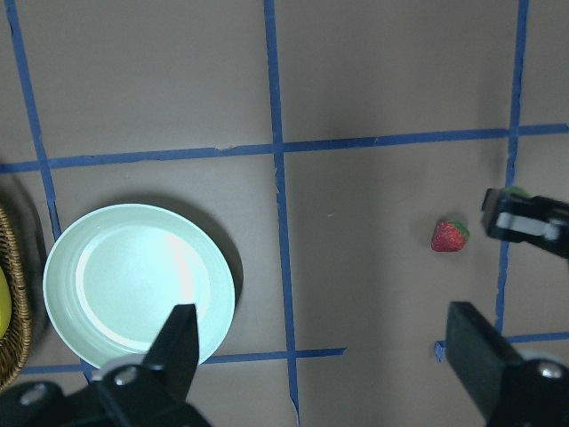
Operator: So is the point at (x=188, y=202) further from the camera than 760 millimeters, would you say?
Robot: no
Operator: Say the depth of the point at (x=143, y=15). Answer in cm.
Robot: 38.4 centimeters
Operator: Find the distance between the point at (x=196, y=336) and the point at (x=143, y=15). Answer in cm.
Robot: 34.6 centimeters
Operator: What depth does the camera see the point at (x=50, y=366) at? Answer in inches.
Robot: 18.7 inches
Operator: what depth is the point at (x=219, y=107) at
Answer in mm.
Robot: 406 millimeters
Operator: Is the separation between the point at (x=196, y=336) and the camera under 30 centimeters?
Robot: yes
